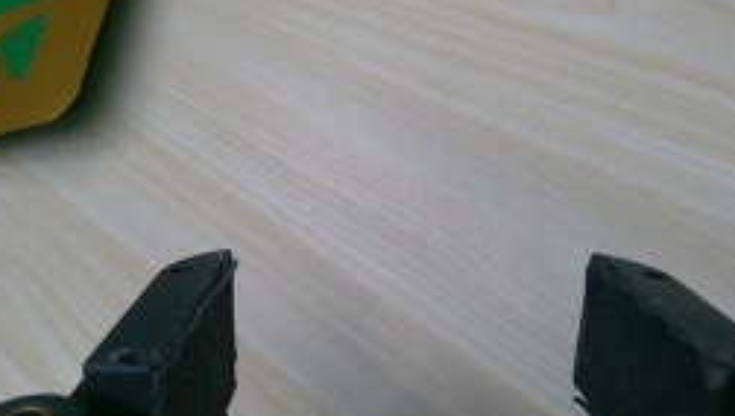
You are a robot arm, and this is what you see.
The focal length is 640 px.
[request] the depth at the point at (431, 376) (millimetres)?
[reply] 137 mm.
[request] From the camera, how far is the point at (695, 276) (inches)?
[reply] 5.5 in from the camera.
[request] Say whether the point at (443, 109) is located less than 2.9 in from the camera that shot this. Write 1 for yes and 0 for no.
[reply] 0
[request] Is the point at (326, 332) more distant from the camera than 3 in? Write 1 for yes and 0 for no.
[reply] 1
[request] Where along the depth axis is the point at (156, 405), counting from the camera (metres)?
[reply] About 0.065 m from the camera.
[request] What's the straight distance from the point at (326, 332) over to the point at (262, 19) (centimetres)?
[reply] 10.8 cm or so.
